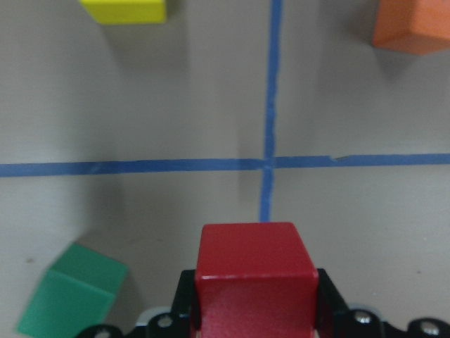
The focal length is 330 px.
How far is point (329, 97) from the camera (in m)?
0.271
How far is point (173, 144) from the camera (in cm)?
25.9
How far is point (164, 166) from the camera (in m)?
0.261
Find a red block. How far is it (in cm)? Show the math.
Location: (256, 279)
Edges: (195, 280), (317, 280)
Apparent size = 317 - 195 = 122 px
Real size ≈ 4.9 cm
Depth = focal length * real size / apparent size = 330 * 4.9 / 122 = 13.3 cm
